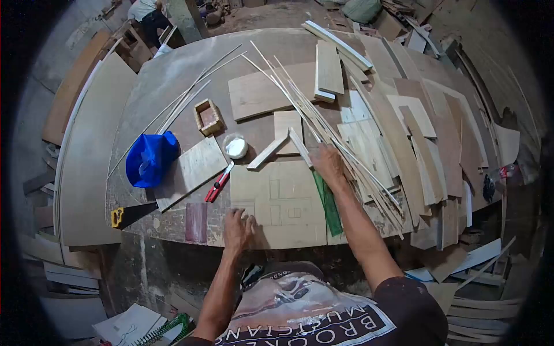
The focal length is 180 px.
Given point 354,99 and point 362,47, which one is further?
point 362,47

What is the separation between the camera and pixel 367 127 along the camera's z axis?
2.152 ft

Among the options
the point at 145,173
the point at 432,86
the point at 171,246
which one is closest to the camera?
the point at 145,173

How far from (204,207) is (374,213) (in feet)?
2.16

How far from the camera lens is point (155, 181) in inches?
21.76

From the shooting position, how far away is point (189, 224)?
0.61 m

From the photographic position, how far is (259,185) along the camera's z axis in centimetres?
62.6

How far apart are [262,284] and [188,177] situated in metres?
0.49

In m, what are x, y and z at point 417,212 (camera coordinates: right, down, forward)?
(0.566, 0.147, 0.575)

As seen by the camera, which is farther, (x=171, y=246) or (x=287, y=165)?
(x=171, y=246)

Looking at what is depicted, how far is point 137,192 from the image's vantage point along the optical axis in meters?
0.64

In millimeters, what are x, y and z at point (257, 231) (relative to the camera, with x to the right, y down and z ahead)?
(-86, 187, 599)

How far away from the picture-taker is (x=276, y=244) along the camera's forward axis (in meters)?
0.58

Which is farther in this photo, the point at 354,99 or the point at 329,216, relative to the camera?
the point at 354,99

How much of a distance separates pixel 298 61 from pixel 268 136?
1.539 ft

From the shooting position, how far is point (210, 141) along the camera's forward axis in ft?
2.18

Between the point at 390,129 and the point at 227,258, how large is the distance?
2.386 feet

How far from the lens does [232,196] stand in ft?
2.06

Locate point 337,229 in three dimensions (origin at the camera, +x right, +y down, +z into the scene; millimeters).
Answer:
(201, 187, 602)

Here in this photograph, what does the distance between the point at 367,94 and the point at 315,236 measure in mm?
649

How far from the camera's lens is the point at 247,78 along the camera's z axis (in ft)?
2.28

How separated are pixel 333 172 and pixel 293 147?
0.21 metres

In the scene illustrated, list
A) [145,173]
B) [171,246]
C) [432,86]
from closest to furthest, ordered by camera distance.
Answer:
[145,173], [432,86], [171,246]
